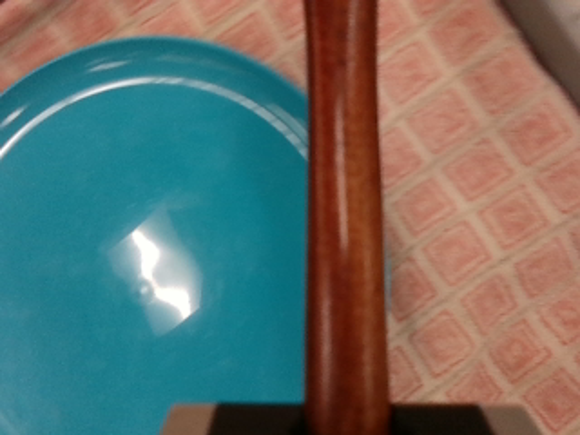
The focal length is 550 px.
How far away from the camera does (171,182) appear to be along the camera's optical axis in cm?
20.4

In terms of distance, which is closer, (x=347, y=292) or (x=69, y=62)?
(x=347, y=292)

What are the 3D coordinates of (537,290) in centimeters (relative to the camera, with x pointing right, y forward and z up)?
(8.3, 19.6, -2.6)

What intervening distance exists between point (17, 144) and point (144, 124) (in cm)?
4.9

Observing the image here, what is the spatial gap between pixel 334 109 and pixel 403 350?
13.2 centimetres

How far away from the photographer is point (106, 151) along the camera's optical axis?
20.6 centimetres

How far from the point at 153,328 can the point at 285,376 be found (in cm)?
5.1

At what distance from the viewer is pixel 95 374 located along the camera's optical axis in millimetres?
202

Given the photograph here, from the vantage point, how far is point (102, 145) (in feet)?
0.678

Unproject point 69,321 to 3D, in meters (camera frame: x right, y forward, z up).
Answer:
(-0.084, 0.204, -0.038)

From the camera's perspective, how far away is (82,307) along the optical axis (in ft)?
0.669

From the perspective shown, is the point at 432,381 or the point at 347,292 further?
the point at 432,381

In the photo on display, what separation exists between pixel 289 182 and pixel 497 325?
0.090 m

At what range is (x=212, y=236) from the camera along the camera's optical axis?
201 mm

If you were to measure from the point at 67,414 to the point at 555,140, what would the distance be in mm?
197

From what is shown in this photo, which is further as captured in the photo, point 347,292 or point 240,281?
point 240,281

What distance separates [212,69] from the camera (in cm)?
20.2

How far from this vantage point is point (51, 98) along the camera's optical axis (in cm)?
20.8

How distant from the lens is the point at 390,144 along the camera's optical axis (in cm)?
20.2

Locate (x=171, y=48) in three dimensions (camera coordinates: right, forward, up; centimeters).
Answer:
(-4.6, 20.1, 6.1)

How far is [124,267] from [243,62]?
8.6 cm
